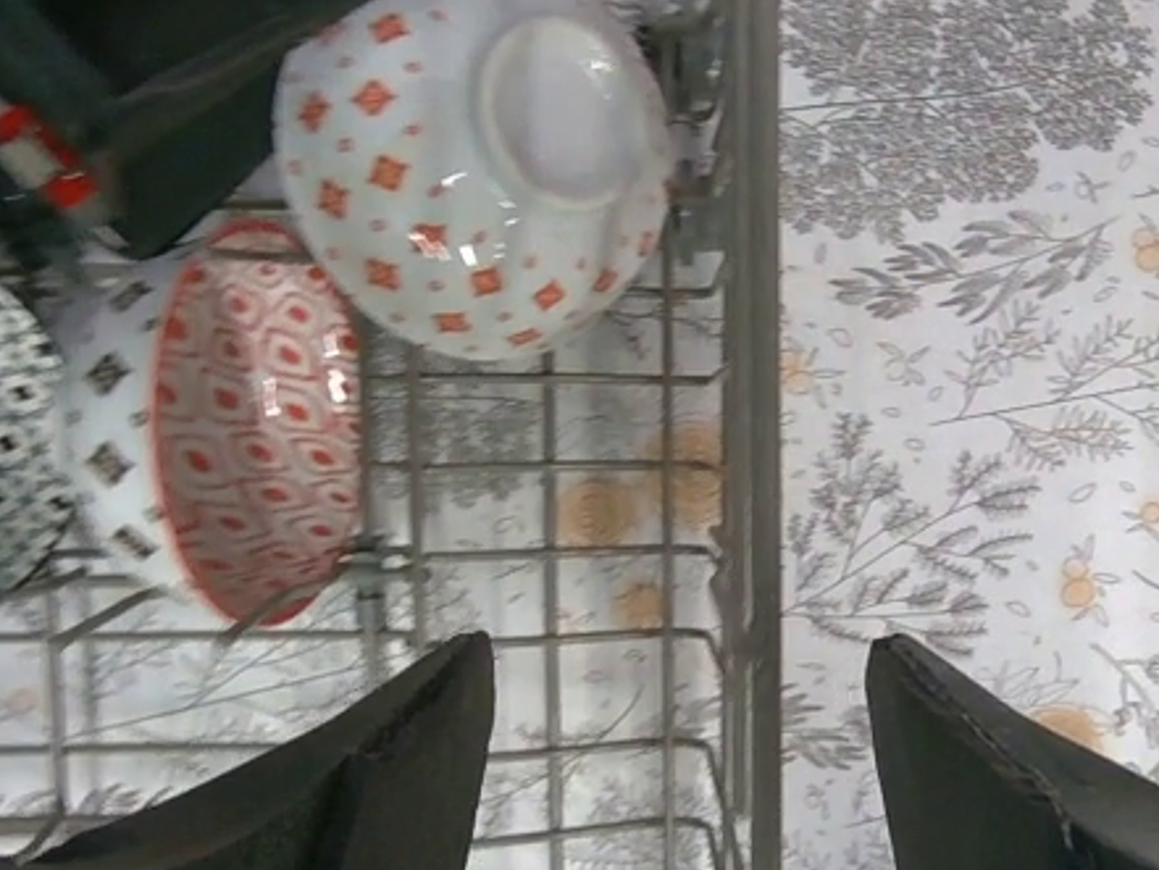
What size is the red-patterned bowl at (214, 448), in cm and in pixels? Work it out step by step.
Actual size ≈ 10.3 cm
Edges: (204, 247), (222, 617)
Size in the image = √((222 − 204)² + (617 − 247)²) = 370 px
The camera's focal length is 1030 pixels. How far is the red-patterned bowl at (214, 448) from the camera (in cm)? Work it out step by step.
Depth = focal length × actual size ÷ size in the image = 1030 × 10.3 ÷ 370 = 28.7 cm
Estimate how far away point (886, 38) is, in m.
0.378
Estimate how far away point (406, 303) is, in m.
0.280
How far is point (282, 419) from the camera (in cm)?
31.8
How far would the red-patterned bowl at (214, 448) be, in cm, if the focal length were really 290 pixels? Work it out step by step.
Depth = focal length × actual size ÷ size in the image = 290 × 10.3 ÷ 370 = 8.1 cm
